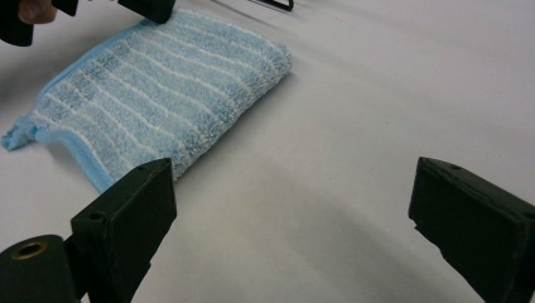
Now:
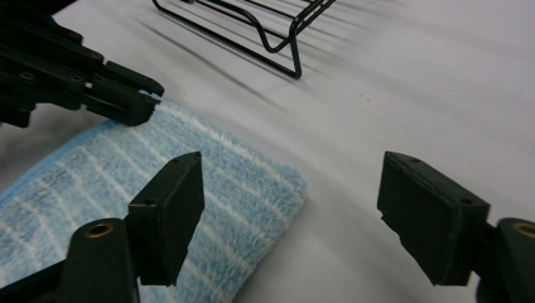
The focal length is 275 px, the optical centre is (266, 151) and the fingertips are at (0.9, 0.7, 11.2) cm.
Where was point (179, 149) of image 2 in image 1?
[201, 35]
